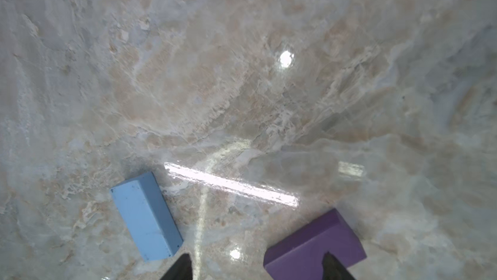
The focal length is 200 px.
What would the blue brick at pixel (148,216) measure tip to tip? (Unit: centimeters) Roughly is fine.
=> 6 centimeters.
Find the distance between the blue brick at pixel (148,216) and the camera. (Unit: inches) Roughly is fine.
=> 6 inches.
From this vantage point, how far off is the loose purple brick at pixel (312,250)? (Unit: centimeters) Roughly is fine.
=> 13 centimeters.
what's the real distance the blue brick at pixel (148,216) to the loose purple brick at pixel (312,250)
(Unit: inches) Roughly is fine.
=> 5 inches.
